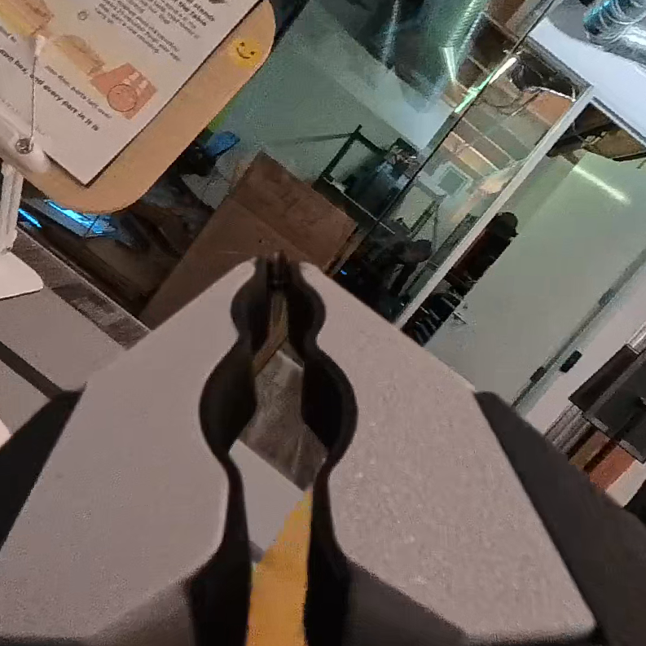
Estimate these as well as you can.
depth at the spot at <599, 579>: 7 centimeters
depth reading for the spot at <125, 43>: 49 centimeters
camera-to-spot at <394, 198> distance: 499 centimeters
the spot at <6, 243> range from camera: 59 centimeters
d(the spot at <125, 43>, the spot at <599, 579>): 52 centimeters
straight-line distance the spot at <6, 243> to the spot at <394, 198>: 456 centimeters
